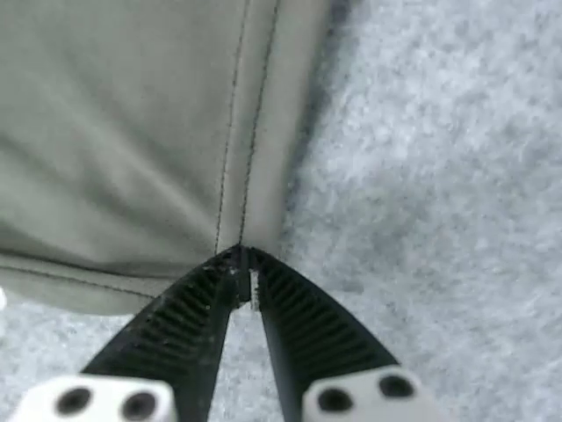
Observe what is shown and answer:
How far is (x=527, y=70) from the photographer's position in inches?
4.17

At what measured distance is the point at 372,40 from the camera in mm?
104

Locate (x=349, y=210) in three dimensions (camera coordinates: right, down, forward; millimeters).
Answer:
(24, 2, 127)

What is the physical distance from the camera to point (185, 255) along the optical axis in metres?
0.139

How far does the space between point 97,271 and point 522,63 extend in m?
0.146

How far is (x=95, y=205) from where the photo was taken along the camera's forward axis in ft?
0.438

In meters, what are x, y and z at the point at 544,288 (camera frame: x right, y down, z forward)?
(0.092, 0.028, 0.137)

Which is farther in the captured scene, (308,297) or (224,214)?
(224,214)

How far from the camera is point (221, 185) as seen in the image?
12.7 cm

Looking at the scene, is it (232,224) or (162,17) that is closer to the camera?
(162,17)

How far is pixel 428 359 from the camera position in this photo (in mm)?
153

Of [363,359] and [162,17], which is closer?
[363,359]

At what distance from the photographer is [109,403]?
0.071 m

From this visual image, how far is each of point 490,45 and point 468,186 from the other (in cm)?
4.0

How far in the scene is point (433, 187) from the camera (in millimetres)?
122

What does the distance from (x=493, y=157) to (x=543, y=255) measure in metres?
0.041

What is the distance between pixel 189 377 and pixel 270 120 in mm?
69

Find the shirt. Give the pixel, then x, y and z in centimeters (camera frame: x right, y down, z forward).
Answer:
[132, 133], at (-4.4, -2.2, 12.3)
